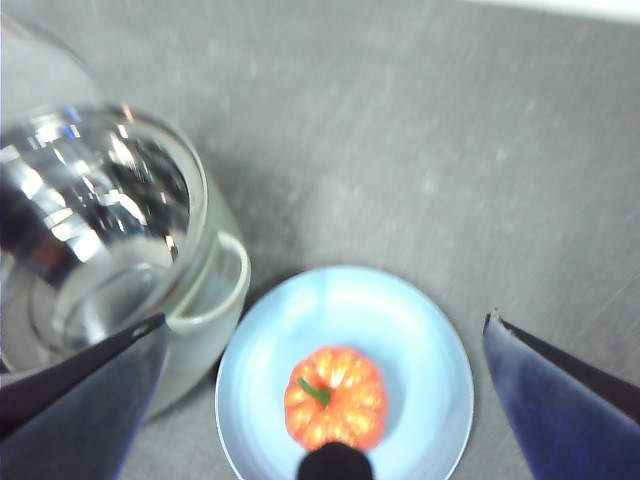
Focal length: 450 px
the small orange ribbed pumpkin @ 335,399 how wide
It measures about 7 cm.

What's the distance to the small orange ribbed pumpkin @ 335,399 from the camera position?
32 cm from the camera.

